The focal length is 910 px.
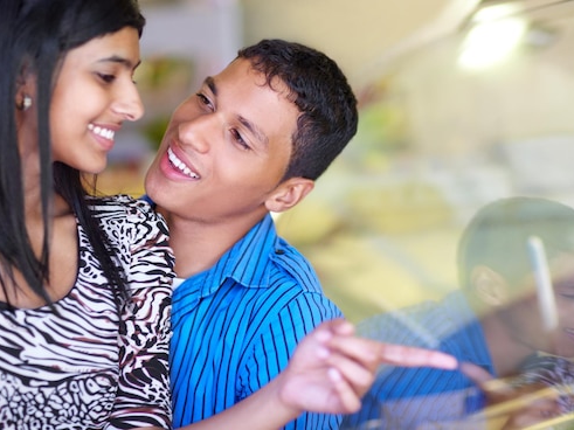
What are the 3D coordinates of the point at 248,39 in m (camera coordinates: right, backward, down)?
(-0.18, -4.28, -0.83)

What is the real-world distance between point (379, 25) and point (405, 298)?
212 cm

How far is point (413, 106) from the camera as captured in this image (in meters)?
2.46

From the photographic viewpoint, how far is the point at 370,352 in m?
1.05

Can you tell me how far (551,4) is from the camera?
158 cm

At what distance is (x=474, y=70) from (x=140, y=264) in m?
1.14

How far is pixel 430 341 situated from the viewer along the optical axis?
168cm

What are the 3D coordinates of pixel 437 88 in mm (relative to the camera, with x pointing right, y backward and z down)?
(380, -2294, -320)

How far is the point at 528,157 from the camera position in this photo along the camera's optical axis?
1.76 metres

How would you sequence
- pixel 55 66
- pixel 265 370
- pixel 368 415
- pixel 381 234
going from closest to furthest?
pixel 55 66 → pixel 265 370 → pixel 368 415 → pixel 381 234

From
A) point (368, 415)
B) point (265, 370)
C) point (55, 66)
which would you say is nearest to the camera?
point (55, 66)

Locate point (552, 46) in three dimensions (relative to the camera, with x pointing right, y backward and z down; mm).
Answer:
(501, -1719, -319)

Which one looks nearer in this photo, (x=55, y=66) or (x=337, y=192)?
(x=55, y=66)

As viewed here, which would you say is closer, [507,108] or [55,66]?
[55,66]

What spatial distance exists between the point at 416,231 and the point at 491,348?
24.8 inches

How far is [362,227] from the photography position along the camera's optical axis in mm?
2322

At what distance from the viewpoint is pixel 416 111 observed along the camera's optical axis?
2439 mm

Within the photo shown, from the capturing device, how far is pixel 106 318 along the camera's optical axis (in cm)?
121

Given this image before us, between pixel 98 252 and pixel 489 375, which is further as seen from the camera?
pixel 489 375

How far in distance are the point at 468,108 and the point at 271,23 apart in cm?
217

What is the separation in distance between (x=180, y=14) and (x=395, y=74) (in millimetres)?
2072

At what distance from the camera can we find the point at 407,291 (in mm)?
1947

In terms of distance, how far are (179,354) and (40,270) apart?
1.14 feet
